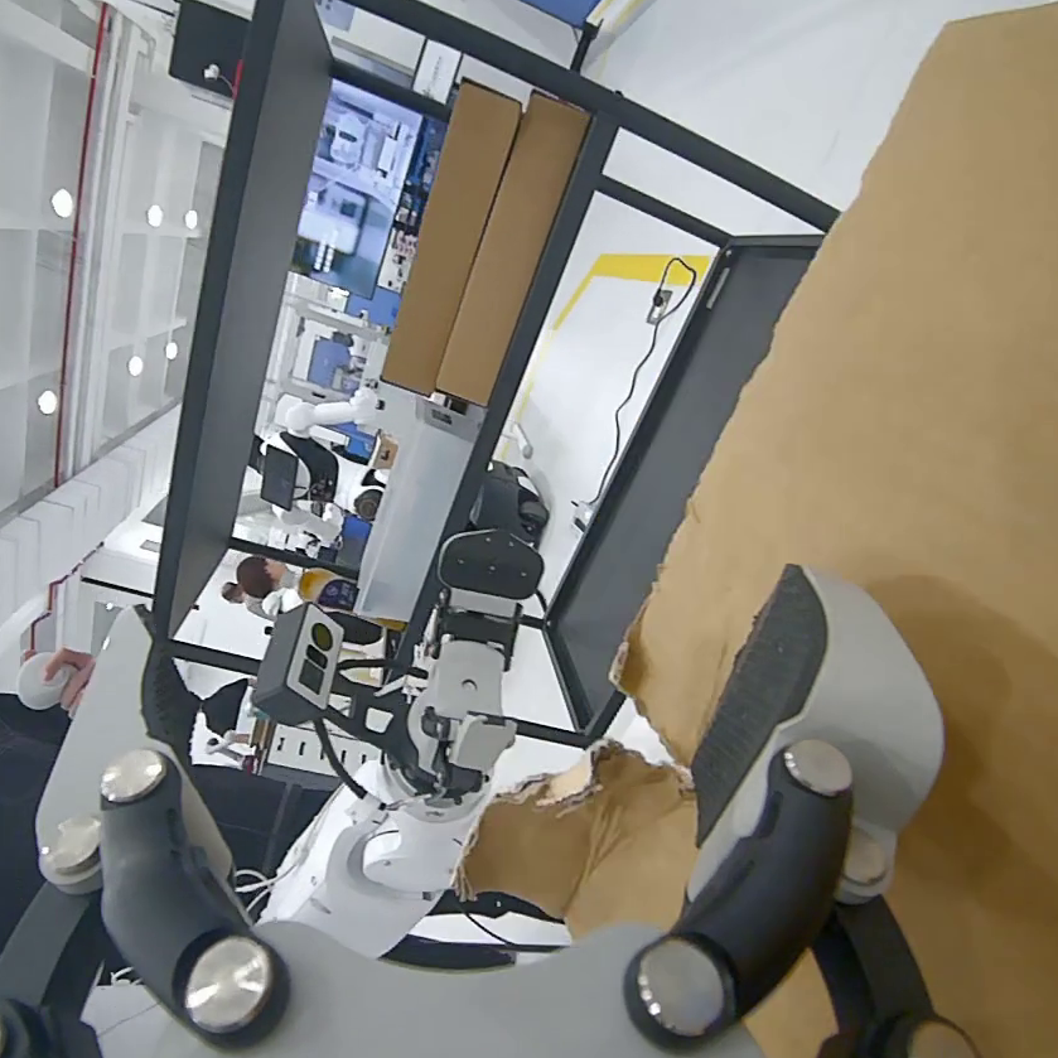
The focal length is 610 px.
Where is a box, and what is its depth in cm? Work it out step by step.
Position in the image: (484, 120)
Endpoints: (404, 387), (493, 91)
Apparent size = √((493 - 404)² + (387 - 91)²) = 309 px
True size ≈ 29.9 cm
Distance from the camera = focal length · true size / apparent size = 610 · 29.9 / 309 = 59.0 cm
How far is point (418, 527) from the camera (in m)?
0.75
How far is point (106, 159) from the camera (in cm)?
452.4
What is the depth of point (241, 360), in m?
0.73
